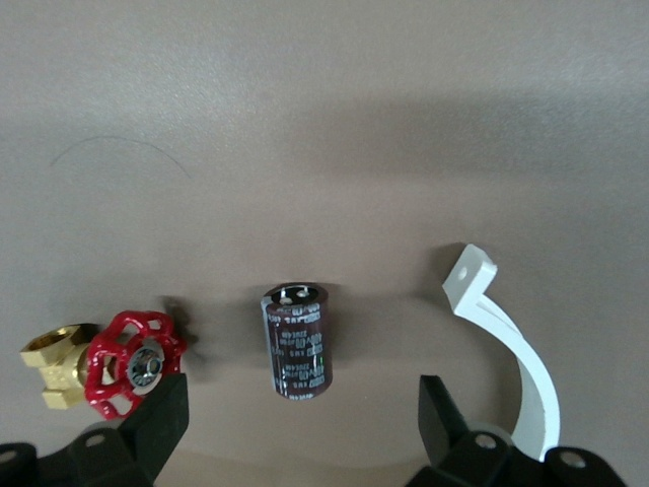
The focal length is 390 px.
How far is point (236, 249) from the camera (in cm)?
18.8
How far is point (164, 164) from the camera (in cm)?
17.7
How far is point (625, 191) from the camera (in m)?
0.171
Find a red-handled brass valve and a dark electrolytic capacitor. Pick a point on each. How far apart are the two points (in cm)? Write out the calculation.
Red-handled brass valve: at (118, 362), depth ≈ 16.3 cm
Dark electrolytic capacitor: at (297, 340), depth ≈ 16.8 cm
Difference in the image plane ≈ 7.5 cm
Depth difference = 16.8 - 16.3 = 0.5 cm
Straight-line distance = √(difference in the image plane² + depth difference²) = √(7.5² + 0.5²) = 7.5 cm
